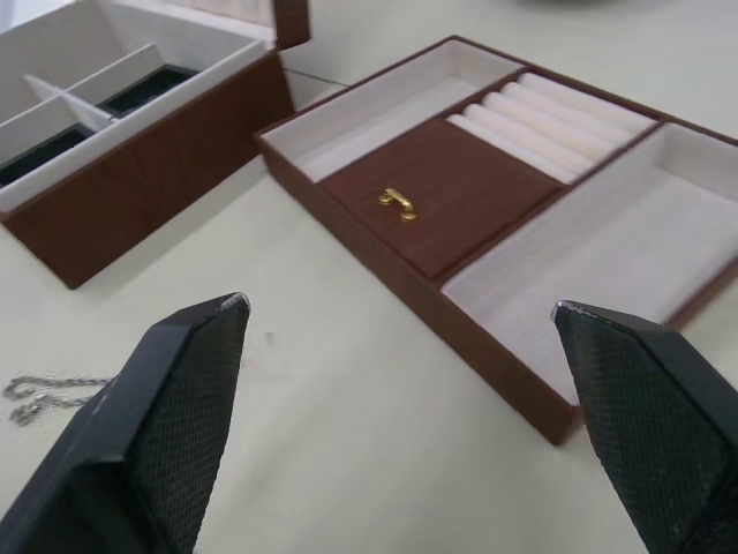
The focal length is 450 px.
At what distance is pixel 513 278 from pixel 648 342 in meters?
0.126

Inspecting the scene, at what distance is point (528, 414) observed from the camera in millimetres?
154

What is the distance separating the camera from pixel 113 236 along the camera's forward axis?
0.233 metres

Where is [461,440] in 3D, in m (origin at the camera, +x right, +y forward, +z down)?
(0.033, 0.157, 0.056)

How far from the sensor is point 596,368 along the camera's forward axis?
8.7 centimetres

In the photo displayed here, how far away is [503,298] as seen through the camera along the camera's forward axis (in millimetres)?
191

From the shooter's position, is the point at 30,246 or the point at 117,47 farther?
the point at 117,47

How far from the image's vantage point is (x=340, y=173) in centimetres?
22.3

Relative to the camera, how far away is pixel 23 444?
0.180 metres

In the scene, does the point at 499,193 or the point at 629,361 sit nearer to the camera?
the point at 629,361

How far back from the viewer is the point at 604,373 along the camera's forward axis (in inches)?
3.29

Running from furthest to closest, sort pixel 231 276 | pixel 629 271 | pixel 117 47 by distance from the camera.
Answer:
pixel 117 47
pixel 231 276
pixel 629 271

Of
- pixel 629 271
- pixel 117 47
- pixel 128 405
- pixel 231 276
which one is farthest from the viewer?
pixel 117 47

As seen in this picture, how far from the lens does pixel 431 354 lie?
180 millimetres

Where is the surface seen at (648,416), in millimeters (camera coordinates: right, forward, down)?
(45, 71, 22)

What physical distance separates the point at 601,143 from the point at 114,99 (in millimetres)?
320

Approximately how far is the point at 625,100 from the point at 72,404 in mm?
296

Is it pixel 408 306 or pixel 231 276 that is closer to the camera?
pixel 408 306

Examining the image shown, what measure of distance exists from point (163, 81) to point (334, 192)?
0.207m

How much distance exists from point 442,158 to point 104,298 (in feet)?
0.604

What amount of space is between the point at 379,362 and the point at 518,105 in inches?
6.37

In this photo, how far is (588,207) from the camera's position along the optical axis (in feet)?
0.693

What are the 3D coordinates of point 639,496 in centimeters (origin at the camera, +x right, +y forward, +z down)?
(4.4, 7.3, 3.6)
